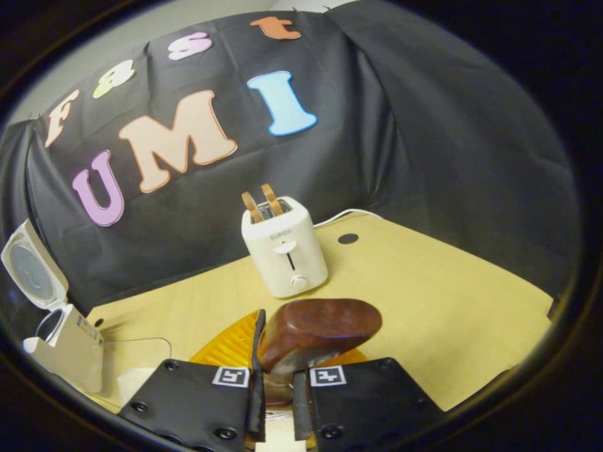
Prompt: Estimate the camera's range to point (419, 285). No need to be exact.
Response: It's roughly 299 mm from the lens.

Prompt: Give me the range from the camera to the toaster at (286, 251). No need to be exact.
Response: Roughly 313 mm.

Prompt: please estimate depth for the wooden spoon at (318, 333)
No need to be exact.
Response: Looks like 52 mm.

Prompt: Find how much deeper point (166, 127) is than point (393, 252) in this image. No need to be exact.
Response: About 64 mm.

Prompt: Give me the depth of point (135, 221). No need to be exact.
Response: Around 537 mm.

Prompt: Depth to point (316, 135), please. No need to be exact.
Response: Estimated at 628 mm.

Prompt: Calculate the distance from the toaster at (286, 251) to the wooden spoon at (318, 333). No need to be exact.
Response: Estimated: 262 mm.

